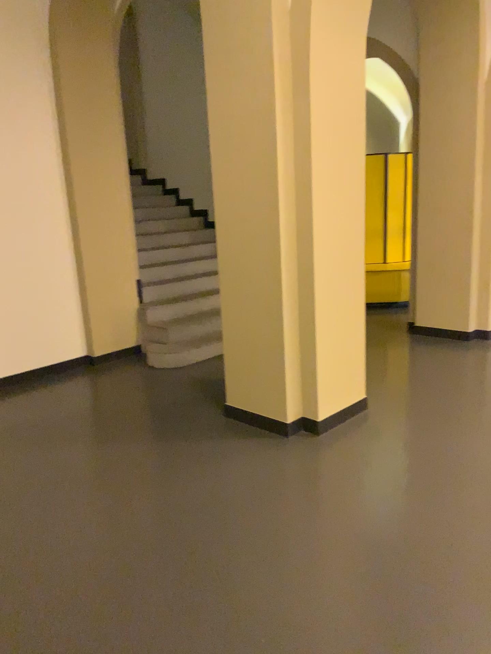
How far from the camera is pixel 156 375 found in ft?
15.3

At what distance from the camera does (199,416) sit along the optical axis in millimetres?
3707

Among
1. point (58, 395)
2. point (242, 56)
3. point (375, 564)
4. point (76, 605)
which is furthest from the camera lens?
point (58, 395)

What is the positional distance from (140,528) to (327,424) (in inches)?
56.4

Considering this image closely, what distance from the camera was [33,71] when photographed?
4504mm

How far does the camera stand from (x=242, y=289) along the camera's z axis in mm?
3318

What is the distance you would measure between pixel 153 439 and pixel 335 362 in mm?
1228

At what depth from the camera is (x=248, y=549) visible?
7.37 ft

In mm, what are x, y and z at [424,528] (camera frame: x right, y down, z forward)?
(770, 894, 2326)

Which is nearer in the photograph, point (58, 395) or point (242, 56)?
point (242, 56)

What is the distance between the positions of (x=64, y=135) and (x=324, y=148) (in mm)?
2677

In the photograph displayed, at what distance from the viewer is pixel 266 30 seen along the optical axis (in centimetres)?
288

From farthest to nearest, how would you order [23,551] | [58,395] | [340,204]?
[58,395], [340,204], [23,551]

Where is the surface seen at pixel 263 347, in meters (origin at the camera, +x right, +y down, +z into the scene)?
(0.12, 0.17, 3.32)

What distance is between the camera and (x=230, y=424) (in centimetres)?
355

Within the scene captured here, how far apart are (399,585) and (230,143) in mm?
2418

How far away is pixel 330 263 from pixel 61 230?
2681 mm

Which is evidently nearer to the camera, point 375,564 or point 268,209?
point 375,564

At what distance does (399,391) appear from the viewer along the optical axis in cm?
399

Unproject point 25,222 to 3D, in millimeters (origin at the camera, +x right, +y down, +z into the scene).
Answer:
(-1853, -827, 4609)

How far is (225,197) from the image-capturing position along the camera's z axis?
129 inches

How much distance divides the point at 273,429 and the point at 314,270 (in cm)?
102

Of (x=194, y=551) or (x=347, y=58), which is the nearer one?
(x=194, y=551)
